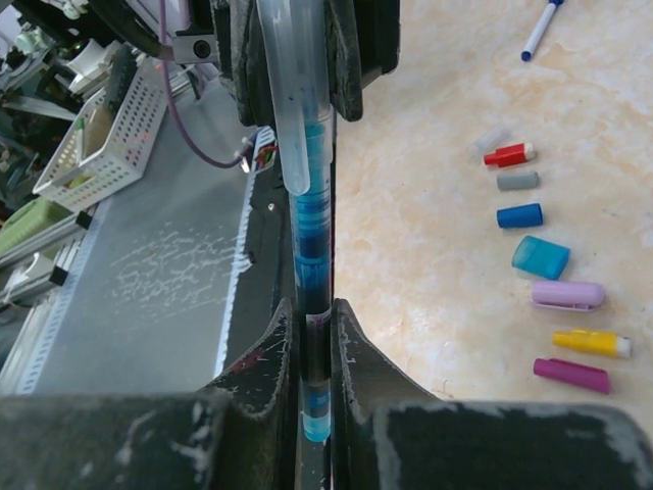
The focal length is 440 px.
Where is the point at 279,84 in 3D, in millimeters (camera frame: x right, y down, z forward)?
(-9, -31, 85)

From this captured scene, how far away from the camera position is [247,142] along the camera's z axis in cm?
64.1

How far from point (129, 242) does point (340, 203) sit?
0.38 meters

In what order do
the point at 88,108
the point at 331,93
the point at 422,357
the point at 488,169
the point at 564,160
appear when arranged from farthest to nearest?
the point at 88,108
the point at 488,169
the point at 564,160
the point at 422,357
the point at 331,93

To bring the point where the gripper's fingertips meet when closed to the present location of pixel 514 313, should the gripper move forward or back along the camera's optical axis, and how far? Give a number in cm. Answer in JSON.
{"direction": "forward", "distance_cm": 15.9}

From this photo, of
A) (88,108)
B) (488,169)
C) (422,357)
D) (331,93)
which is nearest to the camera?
(331,93)

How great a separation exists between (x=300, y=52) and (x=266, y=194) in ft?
1.54

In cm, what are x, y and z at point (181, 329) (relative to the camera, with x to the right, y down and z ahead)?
(-16.3, 9.4, 49.6)

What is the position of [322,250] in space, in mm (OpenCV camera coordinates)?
(-1, 1, 110)

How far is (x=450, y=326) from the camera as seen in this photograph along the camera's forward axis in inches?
12.98

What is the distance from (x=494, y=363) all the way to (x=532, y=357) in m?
0.03

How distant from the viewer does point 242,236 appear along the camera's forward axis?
20.71 inches

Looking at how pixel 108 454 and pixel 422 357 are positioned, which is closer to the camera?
pixel 108 454

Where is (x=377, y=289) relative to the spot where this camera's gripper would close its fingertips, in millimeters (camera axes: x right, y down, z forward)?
(46, 17, 236)

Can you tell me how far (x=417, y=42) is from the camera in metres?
0.55

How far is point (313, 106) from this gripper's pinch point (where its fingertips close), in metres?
0.08

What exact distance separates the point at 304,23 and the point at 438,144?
38.2cm

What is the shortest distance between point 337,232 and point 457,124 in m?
0.16

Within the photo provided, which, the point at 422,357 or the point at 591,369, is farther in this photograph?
the point at 422,357

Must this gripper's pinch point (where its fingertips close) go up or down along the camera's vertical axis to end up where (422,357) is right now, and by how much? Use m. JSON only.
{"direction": "down", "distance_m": 0.063}

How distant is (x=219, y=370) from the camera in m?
0.43

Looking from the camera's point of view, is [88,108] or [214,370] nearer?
[214,370]

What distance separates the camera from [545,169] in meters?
0.36

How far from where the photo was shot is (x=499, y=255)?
338 millimetres

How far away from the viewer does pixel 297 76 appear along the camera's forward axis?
84mm

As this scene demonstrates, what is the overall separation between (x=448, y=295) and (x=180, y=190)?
48.0cm

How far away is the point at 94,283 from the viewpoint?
671mm
